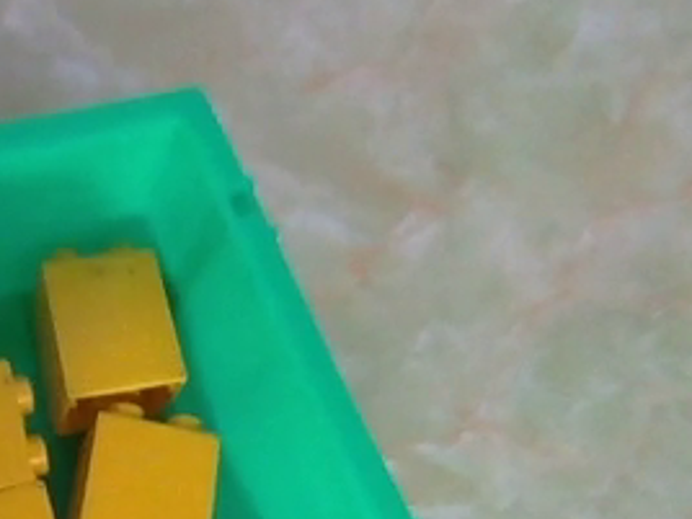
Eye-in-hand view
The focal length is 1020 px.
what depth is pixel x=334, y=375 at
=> Around 229 millimetres.
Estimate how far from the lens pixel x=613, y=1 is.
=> Around 453 millimetres.
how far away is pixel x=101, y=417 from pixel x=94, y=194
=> Around 56 millimetres.
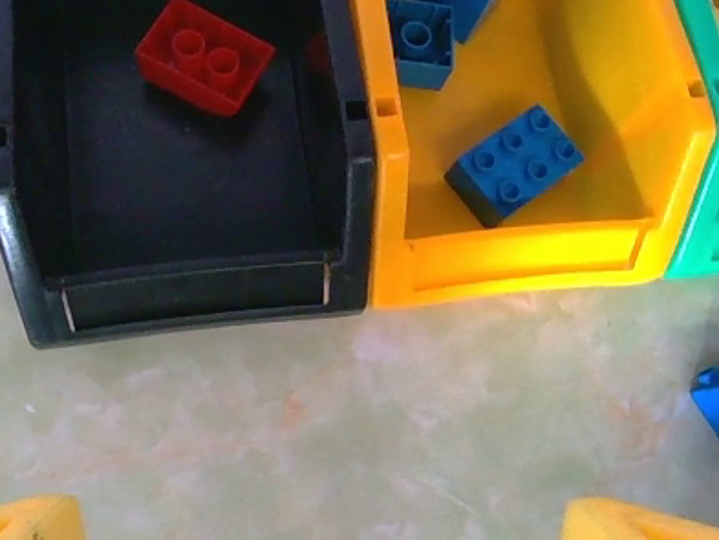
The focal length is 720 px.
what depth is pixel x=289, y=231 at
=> Around 297 millimetres.
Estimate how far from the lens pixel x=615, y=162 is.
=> Around 299 millimetres.
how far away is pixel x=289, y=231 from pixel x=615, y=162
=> Around 136 millimetres.
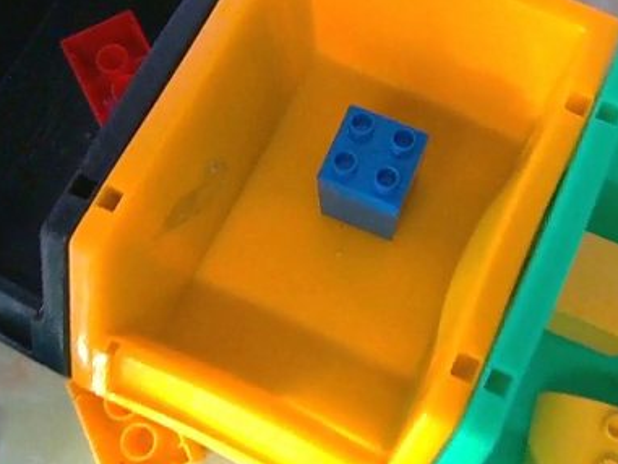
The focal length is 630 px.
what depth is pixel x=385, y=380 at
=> Around 242 millimetres.
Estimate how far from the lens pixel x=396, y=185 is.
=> Around 221 millimetres.
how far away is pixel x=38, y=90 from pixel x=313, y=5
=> Around 130 millimetres.
